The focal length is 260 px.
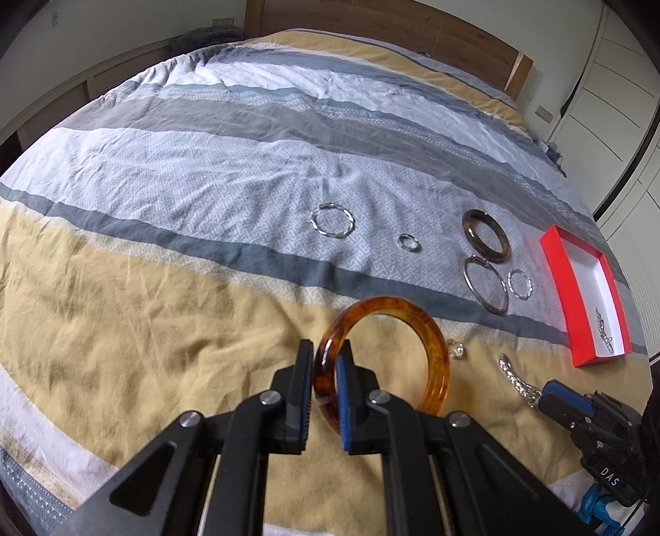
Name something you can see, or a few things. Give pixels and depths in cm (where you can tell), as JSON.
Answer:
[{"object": "metal watch", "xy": [516, 378], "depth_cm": 17.6}, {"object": "plain metal bangle", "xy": [484, 282]}, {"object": "twisted silver bangle", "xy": [332, 220]}, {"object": "dark brown bangle", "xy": [484, 240]}, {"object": "small ring", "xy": [408, 242]}, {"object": "amber bangle", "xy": [430, 337]}]

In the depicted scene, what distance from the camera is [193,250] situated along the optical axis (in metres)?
0.191

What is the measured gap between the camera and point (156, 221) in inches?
7.88

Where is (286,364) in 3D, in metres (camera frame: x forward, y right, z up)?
(0.154, -0.027, -0.060)

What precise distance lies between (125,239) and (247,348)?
154 mm

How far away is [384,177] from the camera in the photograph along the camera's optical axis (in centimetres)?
30.0

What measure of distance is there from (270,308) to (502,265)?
26.3 centimetres

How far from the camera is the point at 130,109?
34.0cm

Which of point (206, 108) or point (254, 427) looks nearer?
point (254, 427)

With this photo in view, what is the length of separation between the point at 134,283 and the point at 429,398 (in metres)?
0.217

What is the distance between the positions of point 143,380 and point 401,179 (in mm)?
330

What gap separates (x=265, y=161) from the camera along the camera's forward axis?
276 mm

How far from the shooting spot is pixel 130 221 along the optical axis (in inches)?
7.60

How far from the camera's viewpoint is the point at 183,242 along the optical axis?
194 millimetres

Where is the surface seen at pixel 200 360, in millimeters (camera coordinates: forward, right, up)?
(145, -83, -58)

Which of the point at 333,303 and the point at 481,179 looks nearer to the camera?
the point at 333,303

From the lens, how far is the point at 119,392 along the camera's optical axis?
0.118 meters
